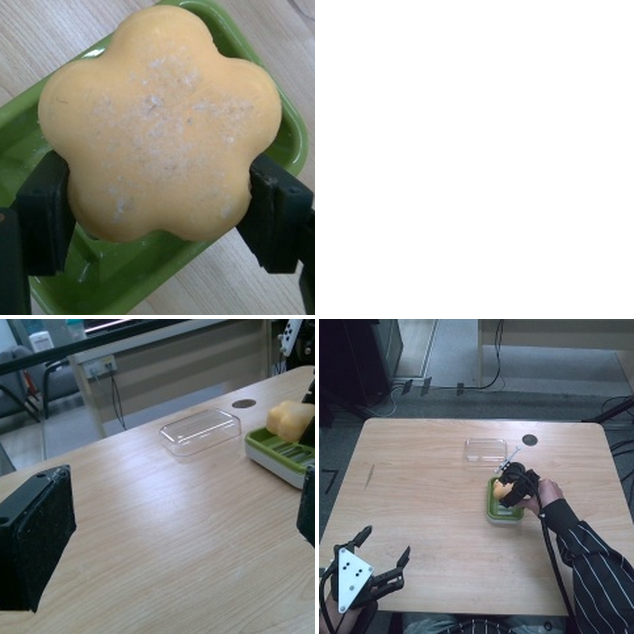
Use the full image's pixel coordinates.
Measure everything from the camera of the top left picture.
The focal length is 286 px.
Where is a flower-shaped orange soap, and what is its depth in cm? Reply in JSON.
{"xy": [160, 123], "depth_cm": 6.8}
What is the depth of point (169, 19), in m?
0.07
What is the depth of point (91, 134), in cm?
6.8
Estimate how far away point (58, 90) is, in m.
0.07
